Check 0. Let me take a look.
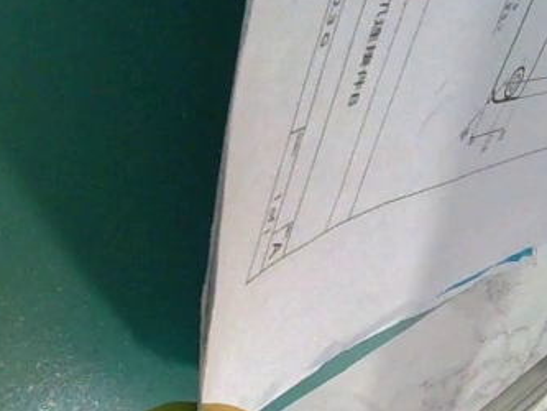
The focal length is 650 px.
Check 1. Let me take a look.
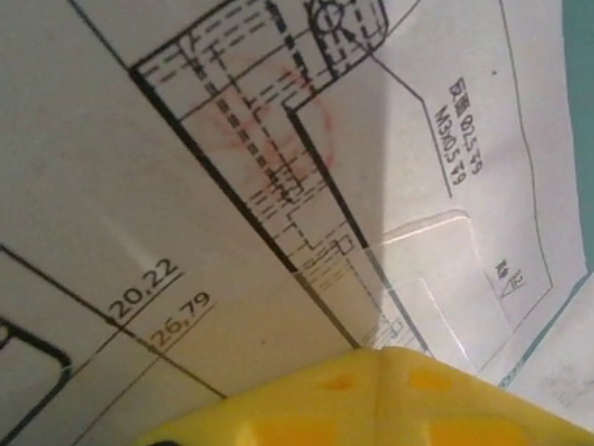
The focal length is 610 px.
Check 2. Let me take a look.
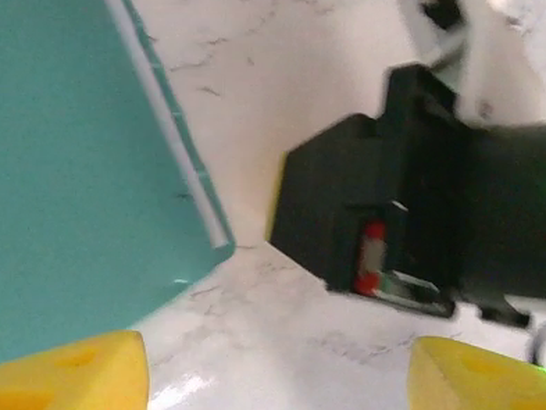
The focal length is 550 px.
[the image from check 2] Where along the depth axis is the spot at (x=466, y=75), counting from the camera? 17.0 centimeters
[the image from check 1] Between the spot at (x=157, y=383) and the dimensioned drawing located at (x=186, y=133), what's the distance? 3.0 centimeters
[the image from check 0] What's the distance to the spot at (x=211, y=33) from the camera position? 8.3 centimeters
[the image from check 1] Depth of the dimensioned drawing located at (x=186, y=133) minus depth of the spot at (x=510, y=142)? -3.6 centimeters
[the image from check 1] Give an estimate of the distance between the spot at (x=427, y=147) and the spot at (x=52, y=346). 4.9 centimeters
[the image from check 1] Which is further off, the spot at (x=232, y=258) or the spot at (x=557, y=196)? the spot at (x=557, y=196)
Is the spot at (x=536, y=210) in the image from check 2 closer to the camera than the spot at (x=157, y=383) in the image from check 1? no
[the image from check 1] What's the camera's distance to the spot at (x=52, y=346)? 6.0 centimeters
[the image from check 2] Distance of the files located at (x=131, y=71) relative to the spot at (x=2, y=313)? 10.1 centimeters
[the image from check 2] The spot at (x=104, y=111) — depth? 20.7 centimeters
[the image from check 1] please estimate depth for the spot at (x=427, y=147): 7.8 centimeters
